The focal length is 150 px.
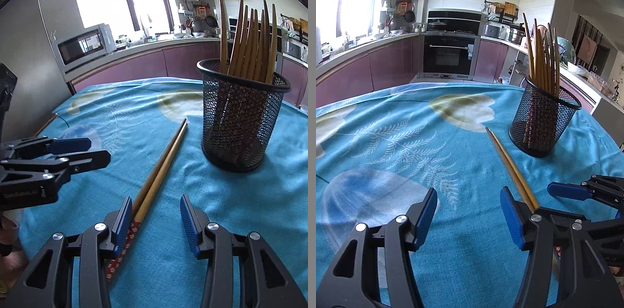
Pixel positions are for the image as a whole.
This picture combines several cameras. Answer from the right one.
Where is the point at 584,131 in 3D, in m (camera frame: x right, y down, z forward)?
(0.305, -0.059, 0.295)

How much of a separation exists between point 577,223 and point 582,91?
0.767 meters

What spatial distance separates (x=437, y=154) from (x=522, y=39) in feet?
6.604

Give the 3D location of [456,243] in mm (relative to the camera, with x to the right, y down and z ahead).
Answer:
(-12, 80, 114)

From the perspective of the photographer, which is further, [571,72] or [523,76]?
[523,76]

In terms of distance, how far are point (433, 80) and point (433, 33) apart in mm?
777

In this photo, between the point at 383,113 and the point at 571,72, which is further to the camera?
the point at 571,72

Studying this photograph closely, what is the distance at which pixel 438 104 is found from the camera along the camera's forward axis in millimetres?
247

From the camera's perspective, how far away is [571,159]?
212mm

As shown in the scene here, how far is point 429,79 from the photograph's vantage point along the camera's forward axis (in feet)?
6.664

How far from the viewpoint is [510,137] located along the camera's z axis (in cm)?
21.9

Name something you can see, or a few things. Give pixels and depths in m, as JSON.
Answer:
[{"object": "table", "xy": [377, 142], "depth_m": 0.172}]

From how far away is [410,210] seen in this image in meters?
0.085

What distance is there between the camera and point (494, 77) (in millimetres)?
2145

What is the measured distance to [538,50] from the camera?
0.540 ft

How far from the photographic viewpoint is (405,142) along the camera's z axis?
181mm

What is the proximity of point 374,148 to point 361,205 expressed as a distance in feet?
0.270

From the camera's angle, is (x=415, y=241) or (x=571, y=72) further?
(x=571, y=72)
